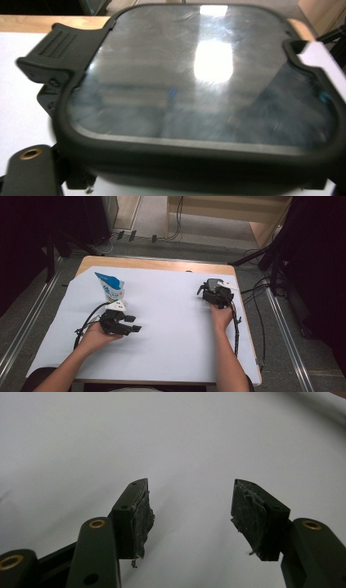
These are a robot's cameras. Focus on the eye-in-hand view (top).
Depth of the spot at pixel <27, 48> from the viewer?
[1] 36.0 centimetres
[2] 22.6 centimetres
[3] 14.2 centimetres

2

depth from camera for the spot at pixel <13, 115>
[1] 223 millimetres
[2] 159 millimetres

2

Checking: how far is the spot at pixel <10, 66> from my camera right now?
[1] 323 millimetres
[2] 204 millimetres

2

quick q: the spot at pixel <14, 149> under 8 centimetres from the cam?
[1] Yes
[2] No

2

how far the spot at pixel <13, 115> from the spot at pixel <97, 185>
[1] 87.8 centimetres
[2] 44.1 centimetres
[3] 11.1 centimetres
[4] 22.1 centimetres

3

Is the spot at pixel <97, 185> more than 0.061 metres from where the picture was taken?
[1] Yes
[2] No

1

